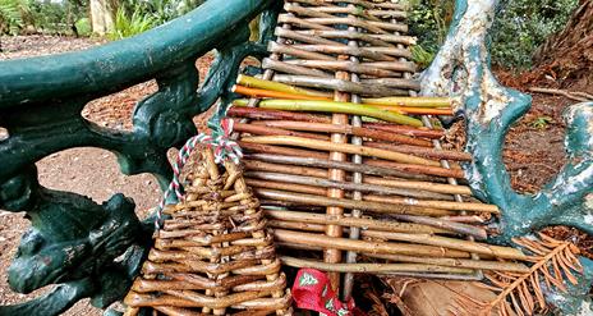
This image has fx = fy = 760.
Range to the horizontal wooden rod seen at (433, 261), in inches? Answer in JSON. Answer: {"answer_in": 34.4}
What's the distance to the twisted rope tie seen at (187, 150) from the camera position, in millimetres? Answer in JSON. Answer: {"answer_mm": 845}
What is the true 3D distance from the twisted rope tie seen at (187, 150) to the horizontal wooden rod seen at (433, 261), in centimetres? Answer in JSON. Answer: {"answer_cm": 31.0}
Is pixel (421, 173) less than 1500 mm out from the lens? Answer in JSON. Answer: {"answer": true}
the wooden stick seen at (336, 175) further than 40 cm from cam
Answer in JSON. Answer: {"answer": true}
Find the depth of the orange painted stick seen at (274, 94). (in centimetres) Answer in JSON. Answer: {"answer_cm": 96.9}
